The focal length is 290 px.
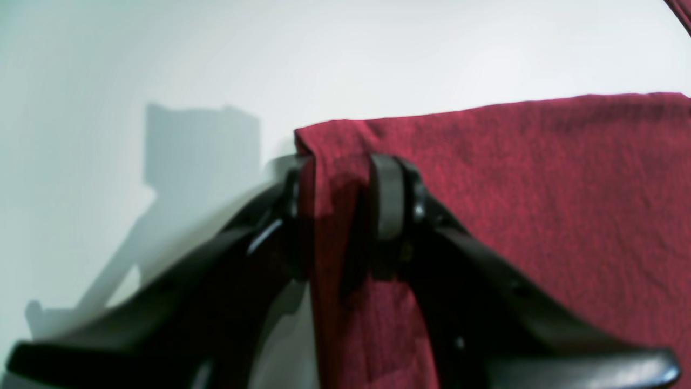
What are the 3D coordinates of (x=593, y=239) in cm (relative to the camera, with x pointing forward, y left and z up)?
(15.0, -12.5, -2.1)

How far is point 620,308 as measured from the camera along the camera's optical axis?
144 mm

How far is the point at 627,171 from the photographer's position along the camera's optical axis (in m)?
0.162

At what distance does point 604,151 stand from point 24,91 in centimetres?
28.1

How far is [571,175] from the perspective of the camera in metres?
0.159

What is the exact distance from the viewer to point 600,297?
0.143 meters

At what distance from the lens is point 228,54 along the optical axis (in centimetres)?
13.3

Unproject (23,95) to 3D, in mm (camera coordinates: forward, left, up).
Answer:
(116, 133, 42)

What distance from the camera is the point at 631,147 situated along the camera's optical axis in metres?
0.166

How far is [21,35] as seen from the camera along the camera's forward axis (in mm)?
118

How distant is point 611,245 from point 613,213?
0.018 meters

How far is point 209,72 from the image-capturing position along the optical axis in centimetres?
13.0

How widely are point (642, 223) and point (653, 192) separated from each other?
0.021m

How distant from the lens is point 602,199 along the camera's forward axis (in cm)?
15.7

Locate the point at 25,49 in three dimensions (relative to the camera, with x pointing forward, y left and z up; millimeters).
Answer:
(118, 135, 61)
